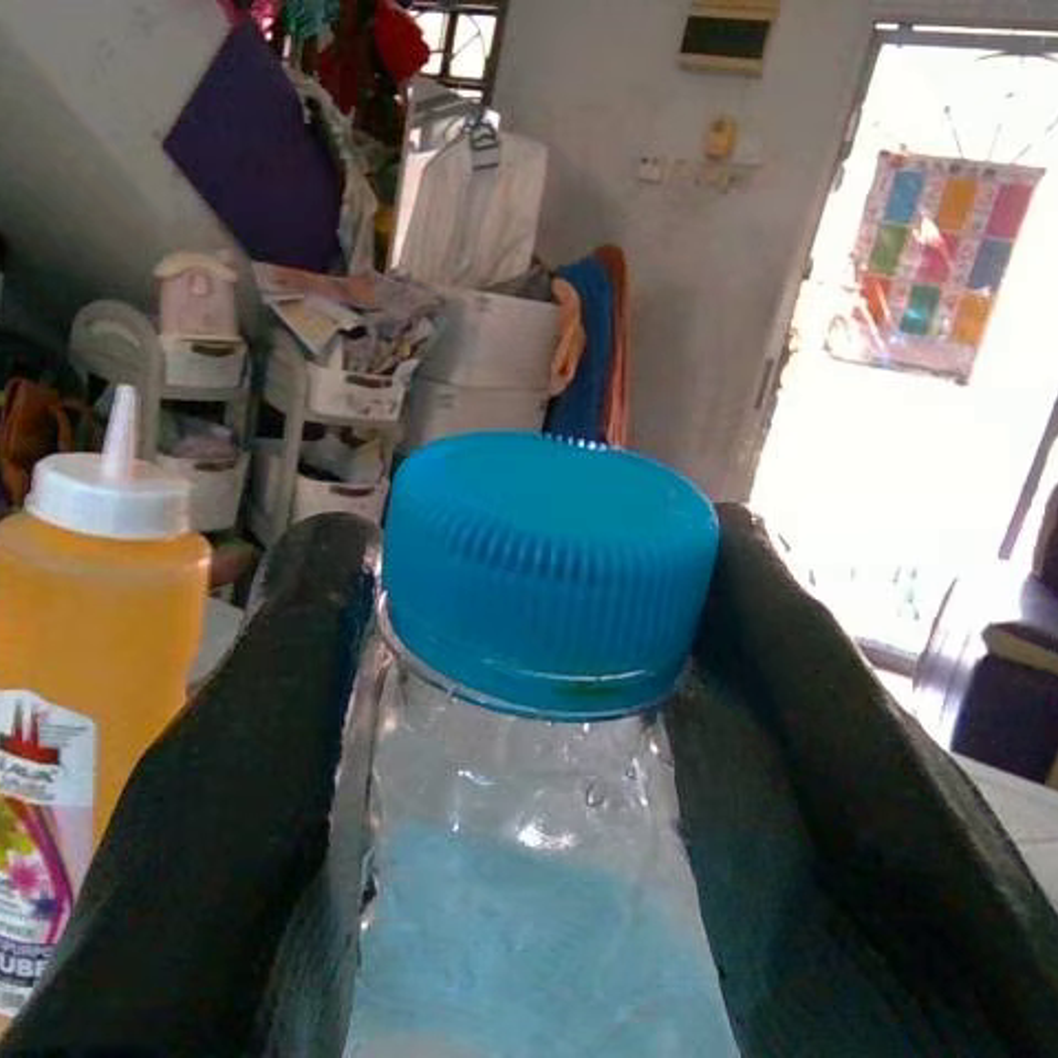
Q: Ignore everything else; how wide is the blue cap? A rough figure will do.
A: 3 cm
